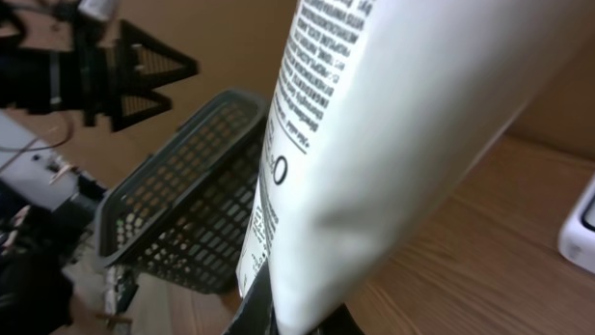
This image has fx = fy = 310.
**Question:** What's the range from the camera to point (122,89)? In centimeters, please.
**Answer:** 29.2 cm

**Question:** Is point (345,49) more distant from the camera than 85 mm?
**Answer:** no

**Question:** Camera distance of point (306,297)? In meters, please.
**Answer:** 0.068 m

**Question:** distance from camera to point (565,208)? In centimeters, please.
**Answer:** 46.9 cm

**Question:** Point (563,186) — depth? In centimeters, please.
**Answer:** 49.0 cm

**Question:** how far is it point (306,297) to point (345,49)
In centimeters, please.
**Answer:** 5.2 cm

